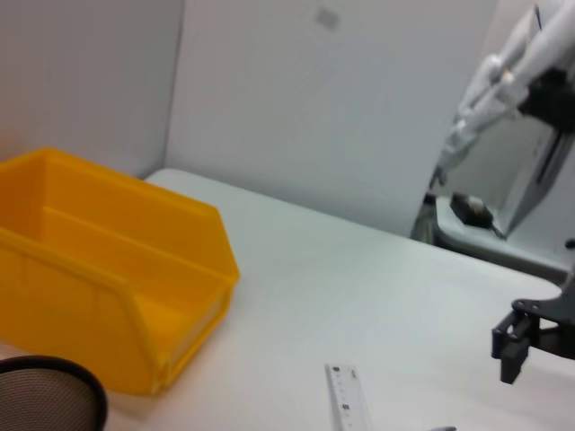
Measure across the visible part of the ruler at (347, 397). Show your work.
Actual size ≈ 3.0 cm
Edges: (330, 400), (363, 395)
Size in pixels = √((363 - 330)² + (400 - 395)²) = 33 px
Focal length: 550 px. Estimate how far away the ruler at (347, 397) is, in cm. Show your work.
Depth = focal length × actual size / size in pixels = 550 × 3.0 / 33 = 50.0 cm
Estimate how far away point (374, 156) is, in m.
0.796
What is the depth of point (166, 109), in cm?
82.1
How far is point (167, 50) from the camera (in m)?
0.761
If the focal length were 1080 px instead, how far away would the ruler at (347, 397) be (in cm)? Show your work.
Depth = focal length × actual size / size in pixels = 1080 × 3.0 / 33 = 98.2 cm
